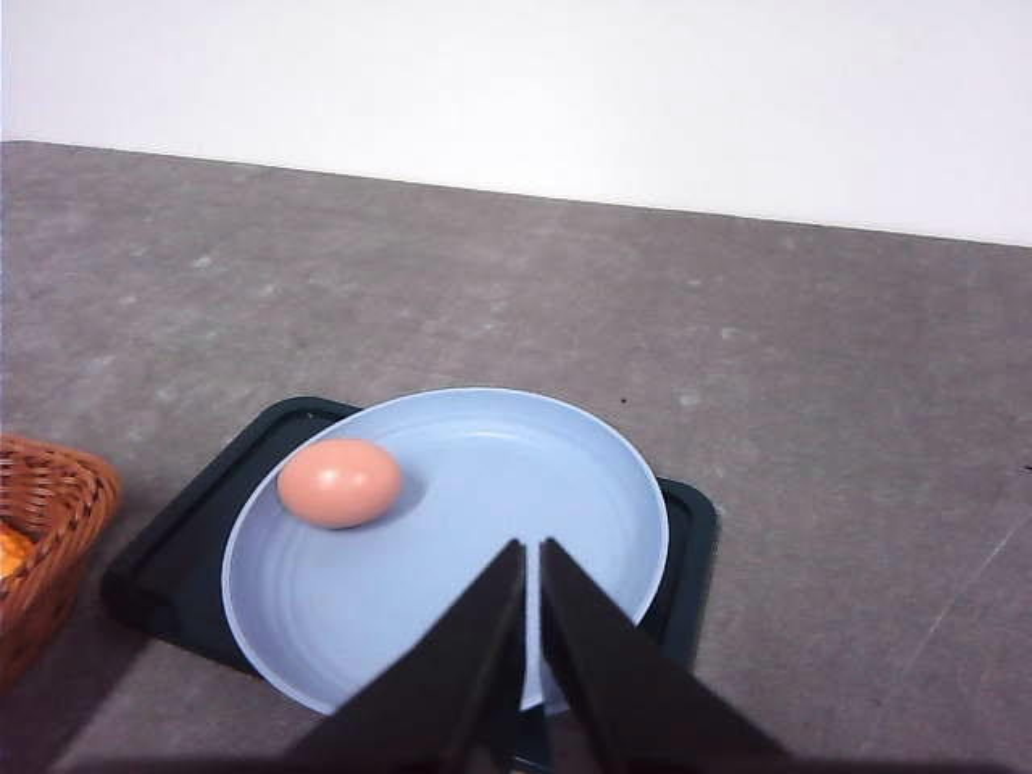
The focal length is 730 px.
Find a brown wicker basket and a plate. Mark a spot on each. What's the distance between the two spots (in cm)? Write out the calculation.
Brown wicker basket: pixel (58, 492), depth ~ 32.6 cm
Plate: pixel (328, 605), depth ~ 32.9 cm
Gap in the image plane ~ 12.9 cm
Depth gap = 32.9 - 32.6 = 0.3 cm
Distance = sqrt(gap in the image plane**2 + depth gap**2) = sqrt(12.9**2 + 0.3**2) = 12.9 cm
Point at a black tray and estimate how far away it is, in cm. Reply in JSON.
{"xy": [163, 584], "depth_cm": 34.4}
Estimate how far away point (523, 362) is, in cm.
49.2
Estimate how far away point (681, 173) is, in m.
0.666
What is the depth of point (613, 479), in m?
0.370
